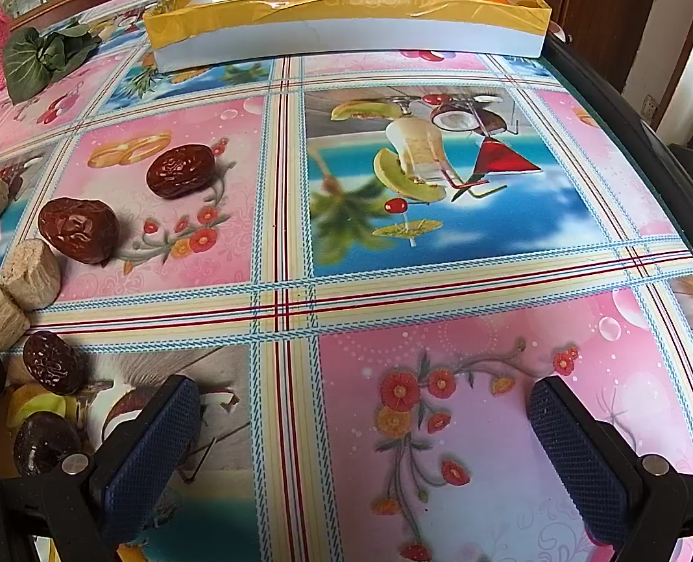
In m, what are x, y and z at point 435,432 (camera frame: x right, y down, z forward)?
(0.025, 0.044, 0.107)

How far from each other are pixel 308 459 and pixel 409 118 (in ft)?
0.542

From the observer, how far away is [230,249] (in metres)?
0.147

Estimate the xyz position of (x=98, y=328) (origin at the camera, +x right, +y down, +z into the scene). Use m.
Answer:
(-0.094, 0.019, 0.129)

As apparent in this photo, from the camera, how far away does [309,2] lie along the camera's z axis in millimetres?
201

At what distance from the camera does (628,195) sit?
0.159m

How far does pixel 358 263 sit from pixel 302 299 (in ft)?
0.078

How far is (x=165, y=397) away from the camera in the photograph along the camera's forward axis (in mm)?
94

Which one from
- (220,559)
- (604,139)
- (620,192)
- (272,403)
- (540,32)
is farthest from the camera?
(540,32)

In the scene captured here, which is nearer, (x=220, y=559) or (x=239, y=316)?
(x=220, y=559)

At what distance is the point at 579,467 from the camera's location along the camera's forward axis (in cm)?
7.3

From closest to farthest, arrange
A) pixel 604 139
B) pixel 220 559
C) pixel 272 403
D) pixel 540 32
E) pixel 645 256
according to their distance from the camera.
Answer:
1. pixel 220 559
2. pixel 272 403
3. pixel 645 256
4. pixel 604 139
5. pixel 540 32

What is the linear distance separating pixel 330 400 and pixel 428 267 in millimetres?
58

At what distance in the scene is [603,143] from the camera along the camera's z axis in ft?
0.598

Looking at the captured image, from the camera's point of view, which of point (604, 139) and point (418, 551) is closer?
point (418, 551)

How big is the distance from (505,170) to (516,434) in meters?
0.118

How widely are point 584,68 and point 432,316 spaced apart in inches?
9.03

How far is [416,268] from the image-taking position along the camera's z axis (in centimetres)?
14.0

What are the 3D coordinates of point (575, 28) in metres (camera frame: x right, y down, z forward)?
(0.742, -0.821, 0.944)

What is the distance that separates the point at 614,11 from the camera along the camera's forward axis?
2.866ft

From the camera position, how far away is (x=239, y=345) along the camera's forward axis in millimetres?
125

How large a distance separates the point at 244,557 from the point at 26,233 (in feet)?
0.614

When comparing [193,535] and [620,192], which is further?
[620,192]
